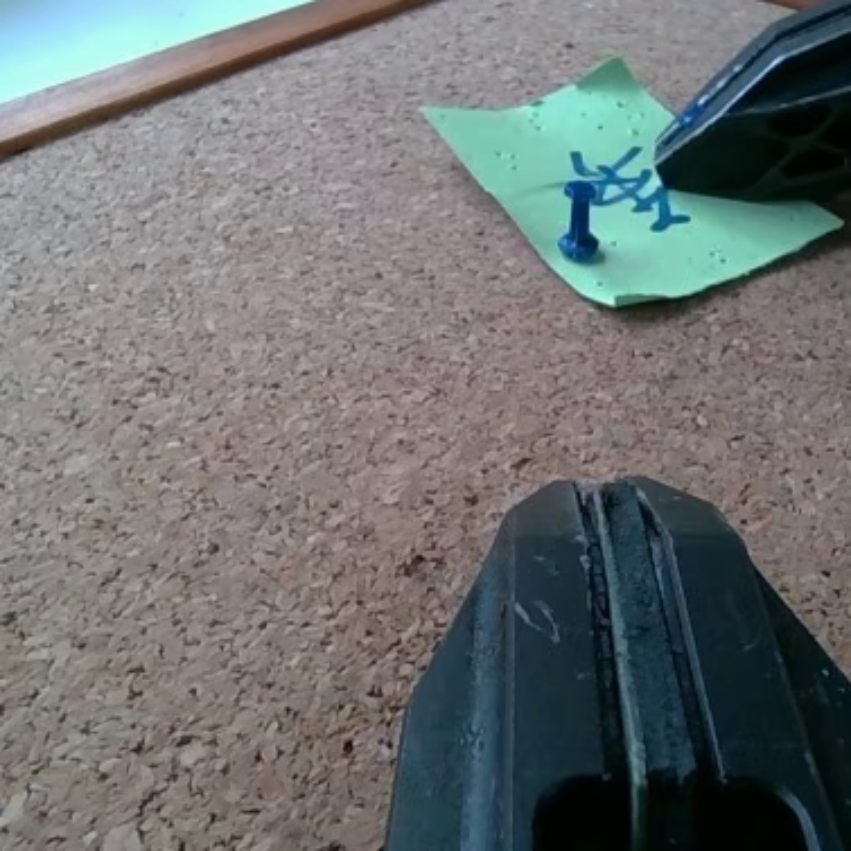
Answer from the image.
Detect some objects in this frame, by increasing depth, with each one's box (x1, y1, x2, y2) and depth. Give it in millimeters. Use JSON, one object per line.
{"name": "blue push pin", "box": [560, 181, 598, 262], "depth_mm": 157}
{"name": "green sticky note", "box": [424, 59, 840, 307], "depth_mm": 190}

